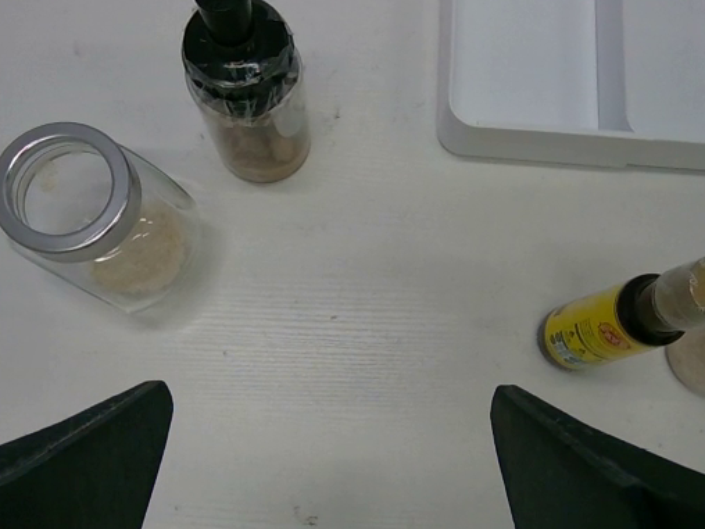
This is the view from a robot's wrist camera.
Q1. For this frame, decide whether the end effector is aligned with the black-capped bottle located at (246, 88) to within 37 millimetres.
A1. no

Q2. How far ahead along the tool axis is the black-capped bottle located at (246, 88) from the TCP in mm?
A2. 182 millimetres in the pointing direction.

